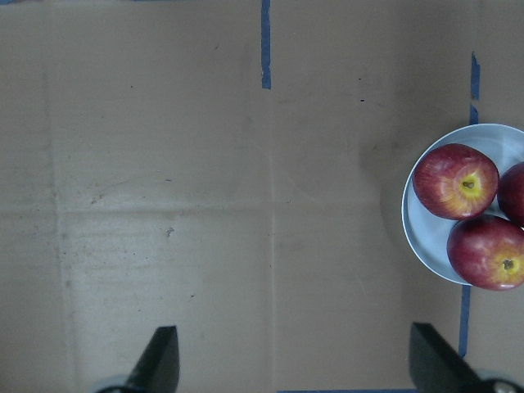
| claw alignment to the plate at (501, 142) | Right 0.253 meters / up 0.091 meters |
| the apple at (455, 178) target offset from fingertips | Right 0.174 meters / up 0.055 meters / forward 0.219 meters |
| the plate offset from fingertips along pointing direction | 0.279 meters |
